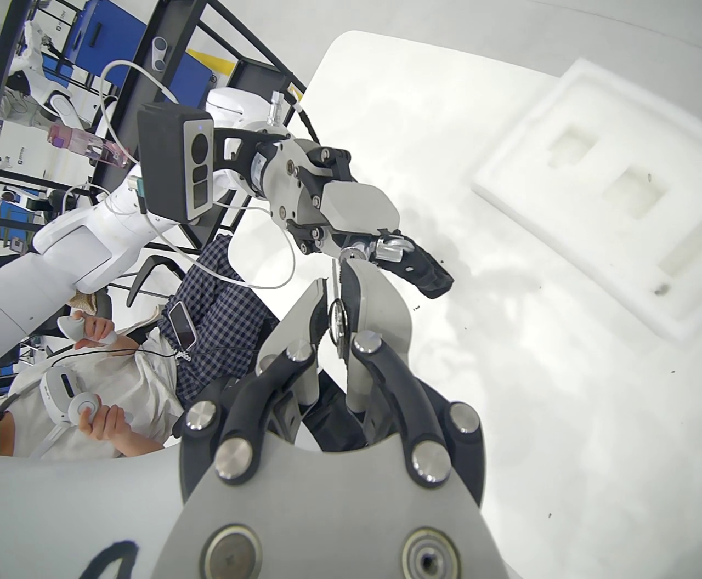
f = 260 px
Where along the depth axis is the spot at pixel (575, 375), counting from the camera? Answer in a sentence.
The distance between the lens and the spot at pixel (575, 375) is 32 centimetres.
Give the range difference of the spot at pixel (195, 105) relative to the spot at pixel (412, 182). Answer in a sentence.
Taking the spot at pixel (412, 182) as the reference, the spot at pixel (195, 105) is farther away by 136 centimetres.
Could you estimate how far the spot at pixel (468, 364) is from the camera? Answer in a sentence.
In this image, the depth of the spot at pixel (468, 364) is roughly 39 centimetres.
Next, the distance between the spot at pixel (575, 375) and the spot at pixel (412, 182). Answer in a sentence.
The actual distance between the spot at pixel (575, 375) and the spot at pixel (412, 182) is close to 37 centimetres.
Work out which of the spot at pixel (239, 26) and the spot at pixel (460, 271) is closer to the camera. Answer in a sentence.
Of the spot at pixel (239, 26) and the spot at pixel (460, 271), the one in front from the camera's view is the spot at pixel (460, 271).
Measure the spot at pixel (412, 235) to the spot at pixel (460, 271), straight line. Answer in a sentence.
Measured point to point, the spot at pixel (412, 235) and the spot at pixel (460, 271) are 10 centimetres apart.
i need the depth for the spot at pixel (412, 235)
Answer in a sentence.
The z-distance from the camera to the spot at pixel (412, 235) is 45 centimetres.
